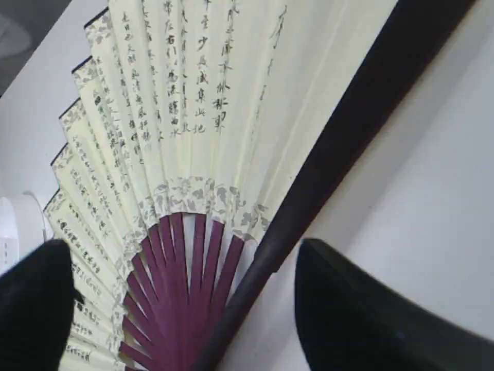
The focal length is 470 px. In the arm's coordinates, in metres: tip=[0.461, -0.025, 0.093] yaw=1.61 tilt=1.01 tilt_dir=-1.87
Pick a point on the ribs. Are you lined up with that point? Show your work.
Ribs: pixel (177, 288)
Spot straight below the gripper: (411, 232)
Offset right in the picture ~ -0.136 m
Offset up in the picture ~ -0.058 m
Picture right, in the arm's axes = (cos(yaw), sin(yaw)) = (cos(1.61), sin(1.61)) = (-0.039, 0.999)
Picture up, in the arm's axes = (-sin(yaw), cos(yaw)) = (-0.999, -0.039)
Move = offset right * picture right + offset up * picture up = -0.136 * (-0.039, 0.999) + (-0.058) * (-0.999, -0.039) = (0.063, -0.134) m
Goal = tip + move = (0.461, -0.025) + (0.063, -0.134) = (0.524, -0.159) m
Distance to move = sqrt(0.063**2 + (-0.134)**2) = 0.148 m
Lined up (within 0.02 m)? 0.148 >= 0.02, so no
